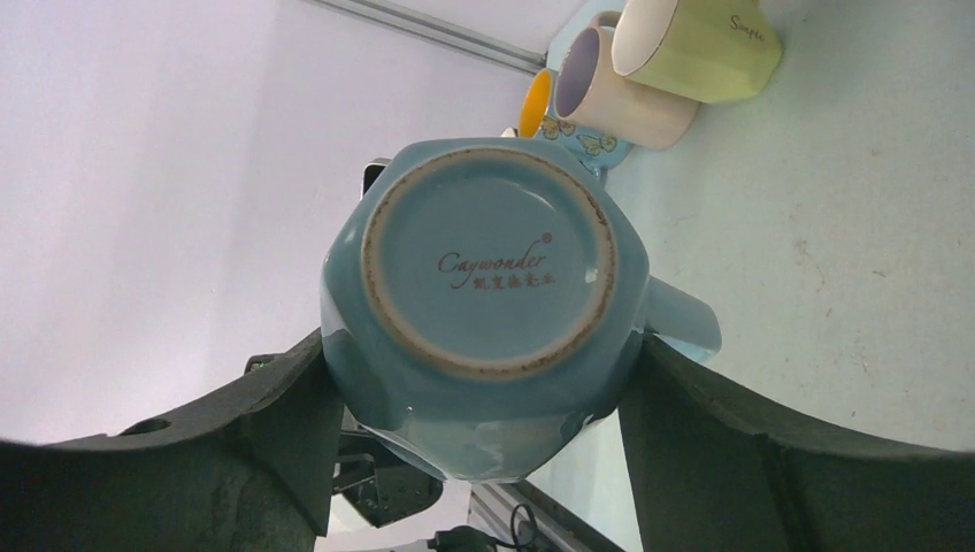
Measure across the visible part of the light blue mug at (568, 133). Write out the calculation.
True size ≈ 12.5 cm
Opposite edges: (527, 93), (604, 168)
Apparent size = sqrt((604 - 527)^2 + (168 - 93)^2) = 107 px
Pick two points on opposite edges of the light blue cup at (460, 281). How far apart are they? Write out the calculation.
True size ≈ 6.3 cm
Opposite edges: (374, 184), (587, 424)
Apparent size = sqrt((587 - 374)^2 + (424 - 184)^2) = 321 px
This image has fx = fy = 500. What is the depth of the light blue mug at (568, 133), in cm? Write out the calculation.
Distance = focal length * true size / apparent size = 500 * 12.5 / 107 = 58.4 cm
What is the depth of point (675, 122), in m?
0.461
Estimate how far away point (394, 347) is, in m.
0.086
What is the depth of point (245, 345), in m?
0.729
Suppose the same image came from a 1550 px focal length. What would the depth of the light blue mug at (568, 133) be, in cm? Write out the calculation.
Distance = focal length * true size / apparent size = 1550 * 12.5 / 107 = 181.1 cm
